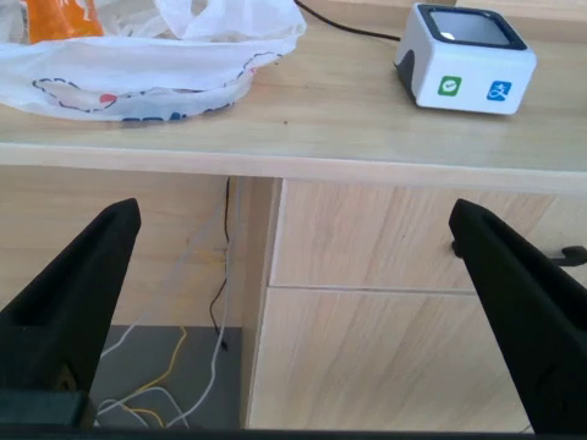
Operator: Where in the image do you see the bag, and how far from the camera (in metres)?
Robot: (98, 61), 0.295m
